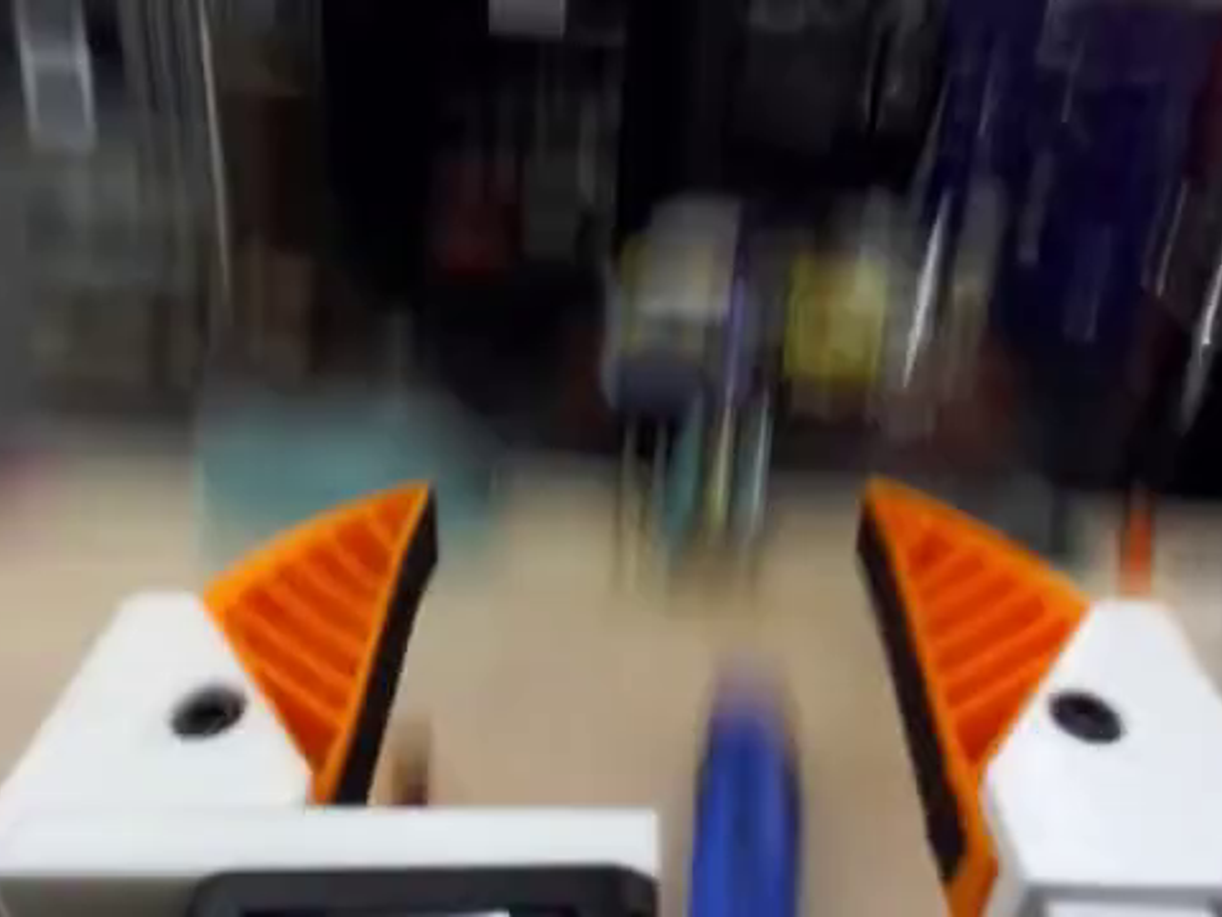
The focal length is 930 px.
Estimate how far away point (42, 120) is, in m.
2.189
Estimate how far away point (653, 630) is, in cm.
64.9
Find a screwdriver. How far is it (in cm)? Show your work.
Location: (744, 790)
Edge pixels: (696, 788), (801, 791)
Apparent size = √((801 - 696)² + (791 - 788)²) = 105 px
Physical size ≈ 5.3 cm
Depth = focal length × physical size / apparent size = 930 × 5.3 / 105 = 46.9 cm
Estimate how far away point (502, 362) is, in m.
2.402
